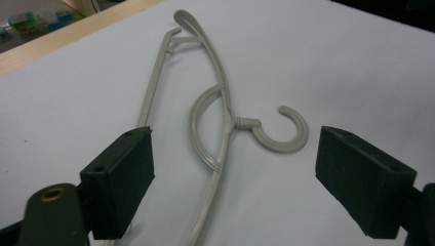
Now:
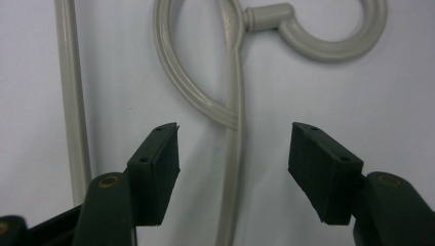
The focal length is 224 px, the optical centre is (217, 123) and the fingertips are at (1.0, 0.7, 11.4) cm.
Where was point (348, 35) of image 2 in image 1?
[289, 140]
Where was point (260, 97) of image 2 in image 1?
[236, 162]
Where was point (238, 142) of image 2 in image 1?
[217, 179]
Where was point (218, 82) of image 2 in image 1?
[214, 148]
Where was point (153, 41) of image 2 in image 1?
[186, 126]
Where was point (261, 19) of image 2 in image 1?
[243, 123]
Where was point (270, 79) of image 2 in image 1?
[243, 154]
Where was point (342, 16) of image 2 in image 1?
[287, 131]
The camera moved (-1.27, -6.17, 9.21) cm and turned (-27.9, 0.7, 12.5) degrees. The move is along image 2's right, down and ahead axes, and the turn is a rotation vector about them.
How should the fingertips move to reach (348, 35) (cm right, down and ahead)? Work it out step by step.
Same point in image 1: (289, 140)
Lens distortion: small
Without the rotation = (289, 140) rotated by (27.9, -0.7, -12.5) degrees = (283, 8)
Parallax in x = 283 - 348 = -65 px
Pixels from centre = 283 - 217 = 66 px
Depth = (focal length * move right - pixels from centre * move ahead) / parallax = (224 * (-1.27) - 66 * 9.21) / (-65) = (-284.48 - 607.86) / (-65) = -892.34 / (-65) = 13.7 cm
Right of the camera = (x - centre x) * depth / focal length = (348 - 217) * 13.7 / 224 = 8.0 cm
Down from the camera = (y - centre y) * depth / focal length = (35 - 123) * 13.7 / 224 = -5.4 cm
Offset = (right, down, depth) - fingertips = (8.0, -5.4, 13.7) - (1.0, 0.7, 11.4) = (7.0, -6.1, 2.3) cm
Between the fingers? no
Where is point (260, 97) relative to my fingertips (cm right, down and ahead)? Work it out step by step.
Same point in image 1: (236, 162)
Lens distortion: small
Without the rotation = (236, 162) rotated by (27.9, -0.7, -12.5) degrees = (230, 46)
Parallax in y = 46 - 97 = -51 px
Pixels from centre = 46 - 123 = -77 px
Depth = (focal length * move down - pixels from centre * move ahead) / parallax = (224 * (-6.17) - (-77) * 9.21) / (-51) = (-1382.08 - (-709.17)) / (-51) = -672.91 / (-51) = 13.2 cm
Right of the camera = (x - centre x) * depth / focal length = (260 - 217) * 13.2 / 224 = 2.5 cm
Down from the camera = (y - centre y) * depth / focal length = (97 - 123) * 13.2 / 224 = -1.5 cm
Offset = (right, down, depth) - fingertips = (2.5, -1.5, 13.2) - (1.0, 0.7, 11.4) = (1.5, -2.2, 1.8) cm
Between the fingers? no
